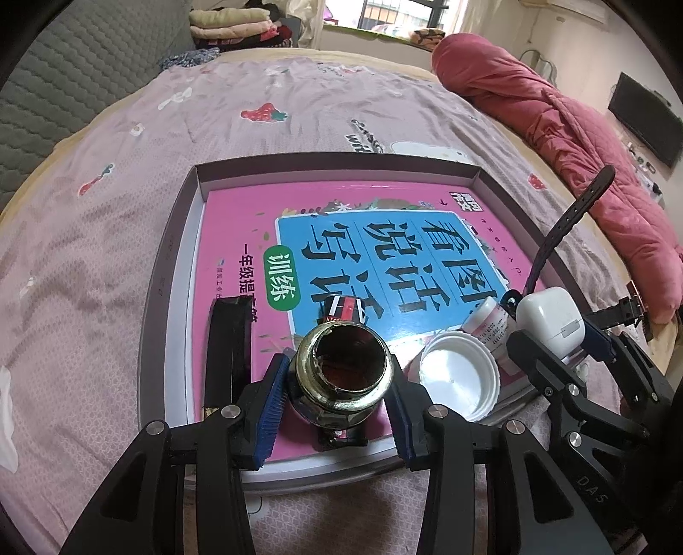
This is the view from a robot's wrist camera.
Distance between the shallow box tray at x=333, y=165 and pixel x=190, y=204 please approx. 0.129 m
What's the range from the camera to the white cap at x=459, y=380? approx. 0.122 m
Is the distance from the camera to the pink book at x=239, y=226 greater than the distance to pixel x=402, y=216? no
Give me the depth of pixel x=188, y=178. approx. 0.169 m
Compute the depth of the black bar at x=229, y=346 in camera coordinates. approx. 0.110 m
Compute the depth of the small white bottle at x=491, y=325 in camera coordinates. approx. 0.132 m
